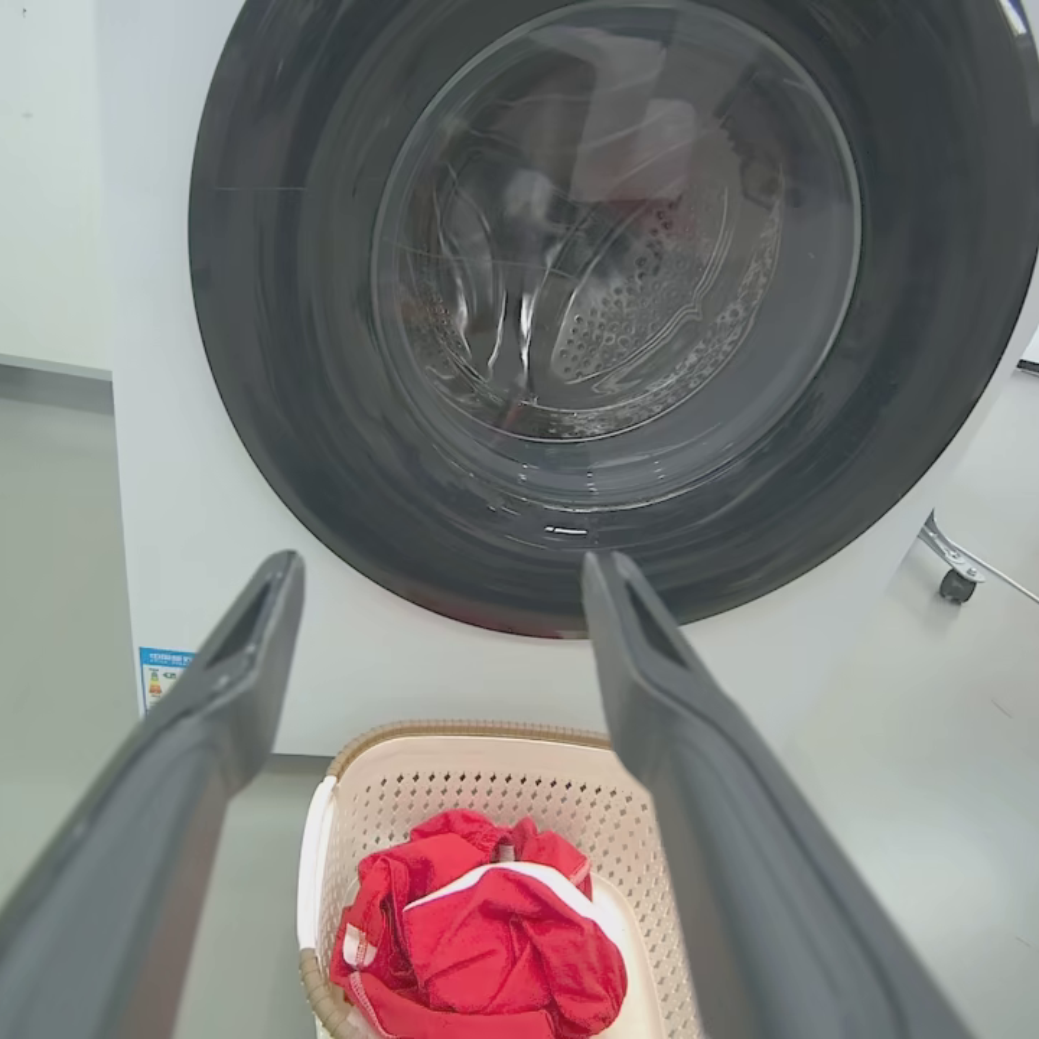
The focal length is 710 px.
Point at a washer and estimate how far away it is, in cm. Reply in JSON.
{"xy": [582, 286], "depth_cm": 47.8}
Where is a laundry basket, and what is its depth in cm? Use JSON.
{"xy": [420, 769], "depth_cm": 56.4}
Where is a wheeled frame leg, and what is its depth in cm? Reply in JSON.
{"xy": [940, 546], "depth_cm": 132.5}
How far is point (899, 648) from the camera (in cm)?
110.0
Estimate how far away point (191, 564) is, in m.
0.549
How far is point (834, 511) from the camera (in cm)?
50.3
